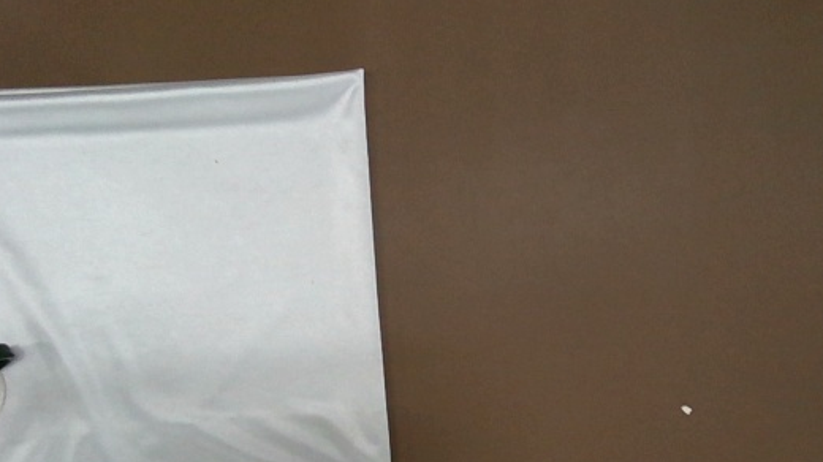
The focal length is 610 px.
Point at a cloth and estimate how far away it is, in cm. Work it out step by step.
Pixel: (162, 241)
Opposite edges: (8, 386), (381, 376)
Size in the image = √((381 - 8)² + (386 - 376)²) = 373 px
Physical size ≈ 37.1 cm
Depth = focal length × physical size / size in the image = 610 × 37.1 / 373 = 60.7 cm
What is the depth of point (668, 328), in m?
0.61
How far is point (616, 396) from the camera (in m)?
0.61
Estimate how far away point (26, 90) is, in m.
0.58
